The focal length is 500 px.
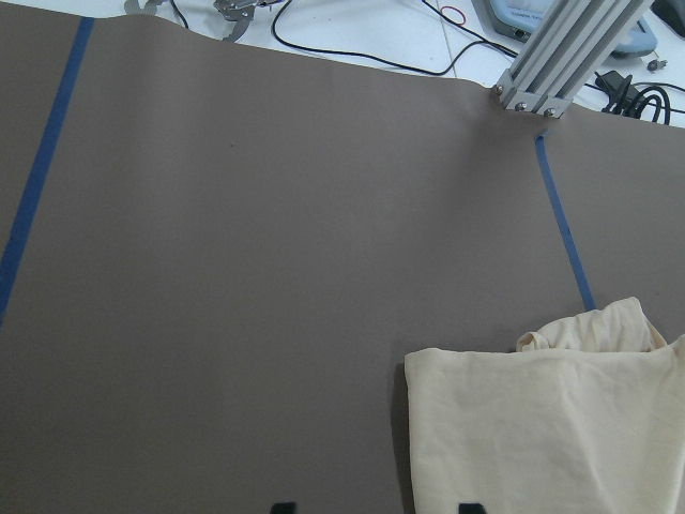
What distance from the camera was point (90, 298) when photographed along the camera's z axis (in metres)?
0.289

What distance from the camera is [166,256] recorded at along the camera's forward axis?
12.37 inches

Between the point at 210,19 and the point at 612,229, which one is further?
the point at 210,19

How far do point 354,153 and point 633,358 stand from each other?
25.8 cm

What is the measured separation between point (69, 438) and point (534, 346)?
0.292m

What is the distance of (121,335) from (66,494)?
0.083 meters

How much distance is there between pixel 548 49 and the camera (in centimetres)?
41.8

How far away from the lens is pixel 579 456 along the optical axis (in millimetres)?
313

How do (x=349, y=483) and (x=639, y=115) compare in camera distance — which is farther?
(x=639, y=115)

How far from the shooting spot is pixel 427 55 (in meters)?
0.674

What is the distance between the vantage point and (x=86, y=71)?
37.1 cm

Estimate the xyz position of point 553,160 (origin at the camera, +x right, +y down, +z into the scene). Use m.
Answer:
(0.196, -0.093, 0.463)

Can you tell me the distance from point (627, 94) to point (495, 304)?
45.6 cm

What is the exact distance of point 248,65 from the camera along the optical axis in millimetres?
420

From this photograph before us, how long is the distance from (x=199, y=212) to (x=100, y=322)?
0.314 feet

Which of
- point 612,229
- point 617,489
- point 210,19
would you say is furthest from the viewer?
point 210,19

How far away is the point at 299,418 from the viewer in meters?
0.285

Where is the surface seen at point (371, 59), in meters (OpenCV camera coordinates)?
(0.037, -0.257, 0.639)

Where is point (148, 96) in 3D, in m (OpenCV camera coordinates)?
(-0.147, -0.123, 0.374)

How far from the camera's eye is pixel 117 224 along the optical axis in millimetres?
316

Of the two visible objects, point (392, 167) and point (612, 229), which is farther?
point (612, 229)

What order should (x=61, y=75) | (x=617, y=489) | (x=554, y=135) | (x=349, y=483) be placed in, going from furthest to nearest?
(x=554, y=135) → (x=61, y=75) → (x=617, y=489) → (x=349, y=483)

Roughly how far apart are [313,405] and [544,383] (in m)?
0.155
